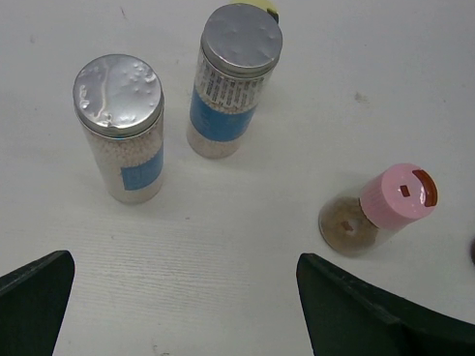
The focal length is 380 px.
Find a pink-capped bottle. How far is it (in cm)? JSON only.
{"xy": [361, 219], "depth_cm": 32.2}
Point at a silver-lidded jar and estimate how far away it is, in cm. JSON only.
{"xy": [118, 89], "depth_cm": 23.7}
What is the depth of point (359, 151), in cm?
41.5
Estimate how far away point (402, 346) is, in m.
0.07
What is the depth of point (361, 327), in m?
0.09
